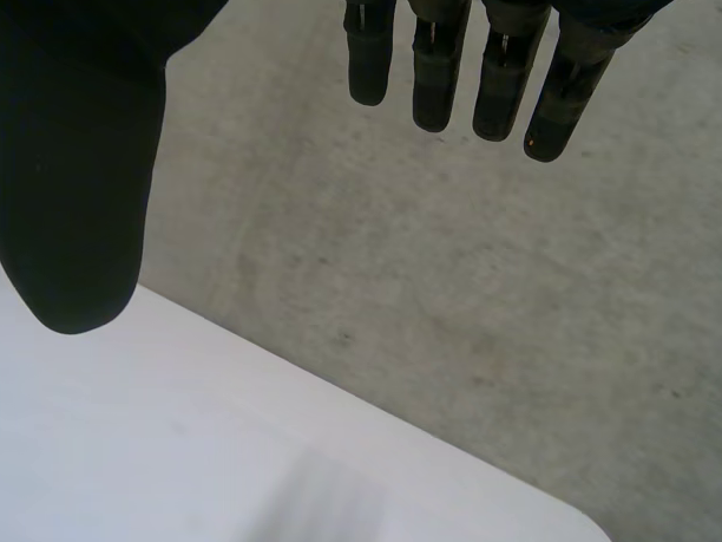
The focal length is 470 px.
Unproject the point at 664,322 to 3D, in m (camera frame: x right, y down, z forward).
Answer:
(0.397, 0.068, 0.612)

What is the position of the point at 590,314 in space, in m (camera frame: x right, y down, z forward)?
(0.307, 0.058, 0.628)

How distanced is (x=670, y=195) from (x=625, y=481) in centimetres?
39.4

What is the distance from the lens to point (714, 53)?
0.562m

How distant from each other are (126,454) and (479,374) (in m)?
0.456

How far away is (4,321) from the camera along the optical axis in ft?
1.804

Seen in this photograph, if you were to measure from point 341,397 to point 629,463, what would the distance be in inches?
16.14

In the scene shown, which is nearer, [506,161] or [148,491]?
[148,491]

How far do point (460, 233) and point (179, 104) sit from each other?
45.8 centimetres

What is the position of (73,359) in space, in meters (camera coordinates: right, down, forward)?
(-0.341, 0.105, 0.542)

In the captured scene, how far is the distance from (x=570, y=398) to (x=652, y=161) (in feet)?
1.085

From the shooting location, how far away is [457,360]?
2.209ft

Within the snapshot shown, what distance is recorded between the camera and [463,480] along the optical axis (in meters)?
0.614

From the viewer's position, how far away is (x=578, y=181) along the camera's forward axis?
611 millimetres

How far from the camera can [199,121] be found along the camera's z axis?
0.687m

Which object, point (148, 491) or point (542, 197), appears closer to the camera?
point (148, 491)

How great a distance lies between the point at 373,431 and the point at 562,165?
435mm

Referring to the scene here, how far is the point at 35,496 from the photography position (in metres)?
0.393

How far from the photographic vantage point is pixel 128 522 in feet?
1.313

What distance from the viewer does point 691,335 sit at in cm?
60.8

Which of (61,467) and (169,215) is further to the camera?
(169,215)
